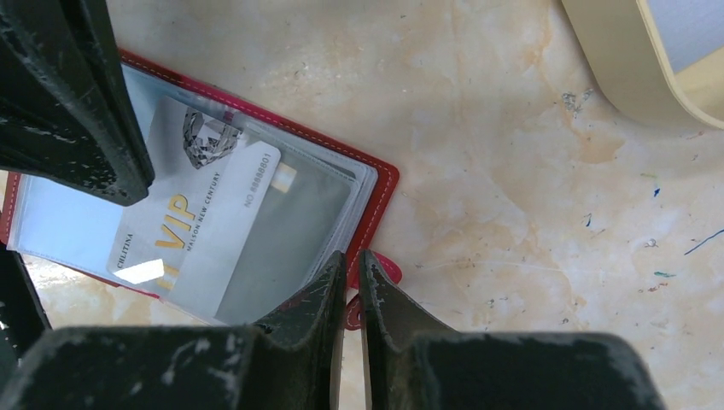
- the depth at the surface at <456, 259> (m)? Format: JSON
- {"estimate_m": 0.180}
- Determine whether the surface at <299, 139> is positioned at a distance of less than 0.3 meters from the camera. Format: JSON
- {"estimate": true}
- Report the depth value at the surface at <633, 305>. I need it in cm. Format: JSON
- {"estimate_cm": 18.8}
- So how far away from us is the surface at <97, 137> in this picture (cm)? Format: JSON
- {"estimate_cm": 10.6}
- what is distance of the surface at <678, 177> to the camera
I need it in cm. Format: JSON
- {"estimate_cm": 17.2}
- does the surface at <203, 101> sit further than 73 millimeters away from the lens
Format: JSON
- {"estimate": true}
